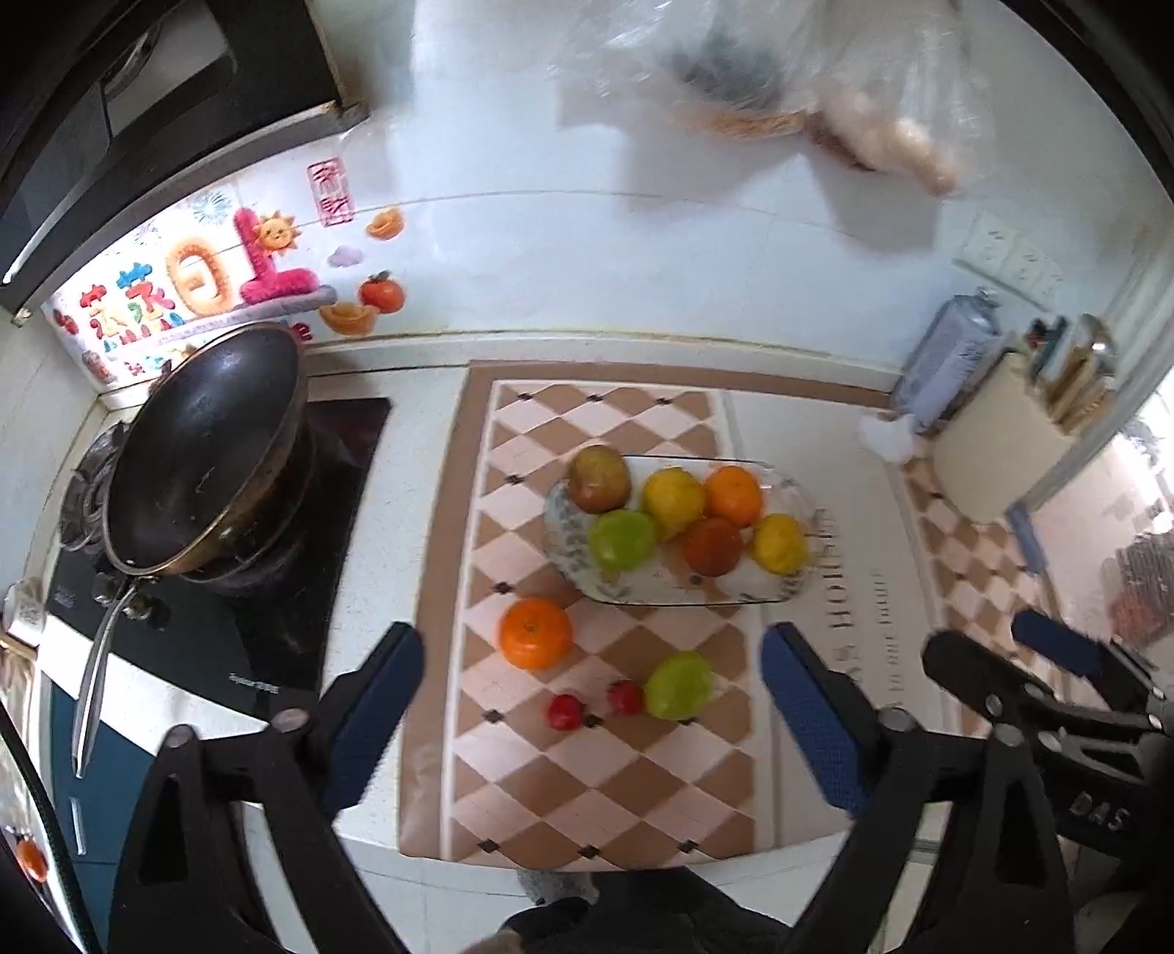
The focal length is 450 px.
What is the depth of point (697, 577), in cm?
41.1
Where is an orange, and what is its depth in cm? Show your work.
Position in the image: (536, 627)
Edge pixels: (535, 596), (535, 670)
Size in pixels = 670 - 596 = 74 px
Real size ~ 6.0 cm
Distance = focal length * real size / size in pixels = 450 * 6.0 / 74 = 36.5 cm
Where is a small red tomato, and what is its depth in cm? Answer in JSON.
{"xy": [564, 717], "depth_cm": 33.0}
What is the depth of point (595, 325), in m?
0.53
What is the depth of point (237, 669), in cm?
33.4
